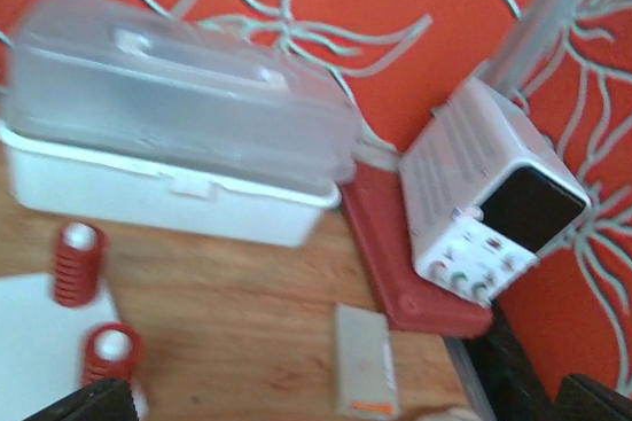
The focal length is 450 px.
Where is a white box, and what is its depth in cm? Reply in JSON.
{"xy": [65, 179], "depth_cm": 33.2}
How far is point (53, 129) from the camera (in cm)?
30.4
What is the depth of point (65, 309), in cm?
29.0
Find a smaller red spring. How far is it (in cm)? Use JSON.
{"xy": [82, 242], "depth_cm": 26.6}
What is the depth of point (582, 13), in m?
0.470
